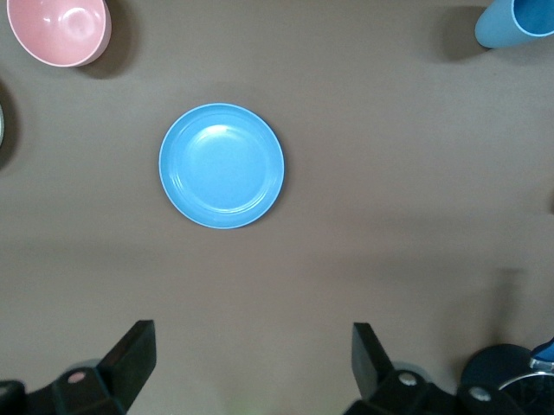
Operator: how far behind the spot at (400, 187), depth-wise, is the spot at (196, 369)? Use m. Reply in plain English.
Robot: 0.083 m, approximately.
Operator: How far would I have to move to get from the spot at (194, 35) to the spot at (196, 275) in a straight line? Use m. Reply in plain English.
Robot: That's roughly 0.393 m.
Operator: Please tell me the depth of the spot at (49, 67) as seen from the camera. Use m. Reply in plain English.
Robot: Its depth is about 0.523 m.
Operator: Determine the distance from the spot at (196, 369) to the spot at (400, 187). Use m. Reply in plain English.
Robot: ~0.500 m
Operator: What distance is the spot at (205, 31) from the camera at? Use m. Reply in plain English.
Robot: The spot at (205, 31) sits about 0.507 m away.
